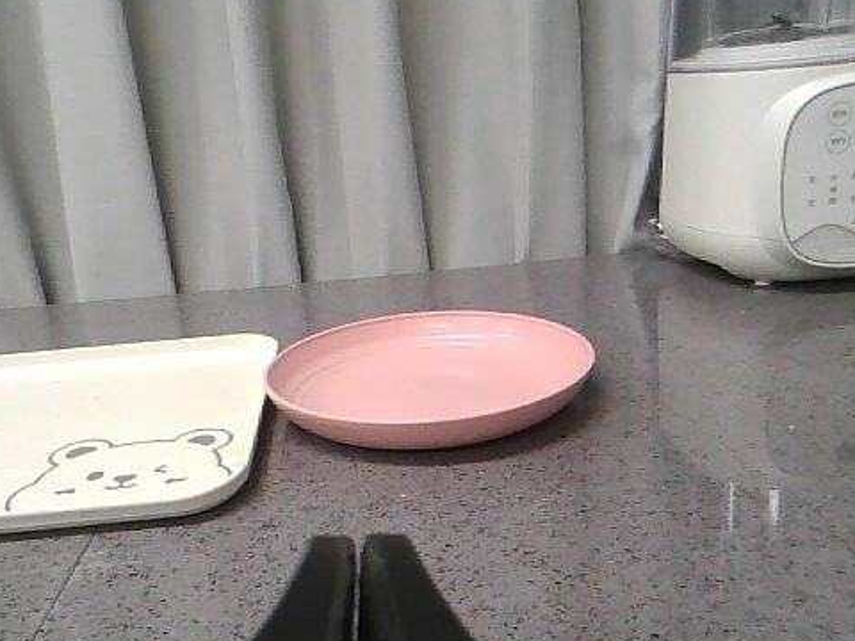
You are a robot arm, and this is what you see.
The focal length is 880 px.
1. If a marble started at the tray seen at (x=139, y=430) and rolled straight toward the right edge of the photo, would it cross the photo's centre line?
Yes.
2. If only the right half of the picture were kept, would the tray seen at (x=139, y=430) be cropped out?
Yes.
